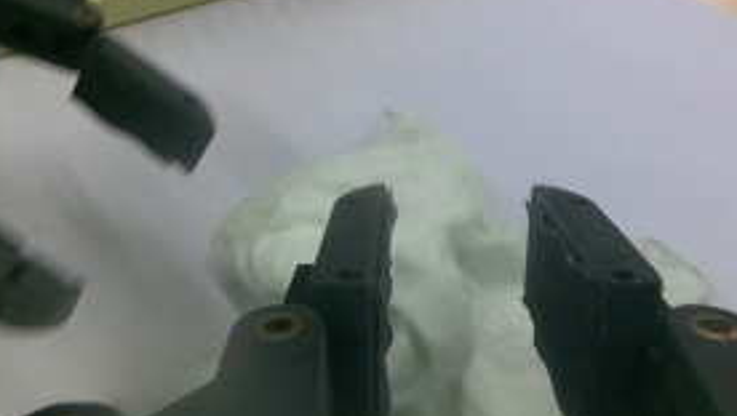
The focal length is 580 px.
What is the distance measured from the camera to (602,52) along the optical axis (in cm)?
30.6

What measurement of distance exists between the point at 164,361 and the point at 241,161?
93mm

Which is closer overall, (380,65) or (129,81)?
(129,81)

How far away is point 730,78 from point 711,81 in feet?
0.04

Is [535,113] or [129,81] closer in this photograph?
[129,81]

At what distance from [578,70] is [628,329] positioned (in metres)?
0.25

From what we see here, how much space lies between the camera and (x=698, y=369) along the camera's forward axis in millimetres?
58

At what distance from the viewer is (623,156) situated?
25.0cm

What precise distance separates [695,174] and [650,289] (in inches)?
8.03

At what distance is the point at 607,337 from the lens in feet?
0.23

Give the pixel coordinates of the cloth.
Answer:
[431,164]

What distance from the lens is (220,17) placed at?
1.076 feet

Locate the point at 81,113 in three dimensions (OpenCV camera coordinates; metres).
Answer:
(-0.130, -0.043, 0.272)

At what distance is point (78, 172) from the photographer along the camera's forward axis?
0.809ft

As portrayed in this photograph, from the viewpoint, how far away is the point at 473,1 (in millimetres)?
342

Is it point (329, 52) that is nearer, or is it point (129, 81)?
point (129, 81)

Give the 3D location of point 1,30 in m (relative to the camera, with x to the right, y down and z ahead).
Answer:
(-0.090, -0.044, 0.148)

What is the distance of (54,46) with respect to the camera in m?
0.15
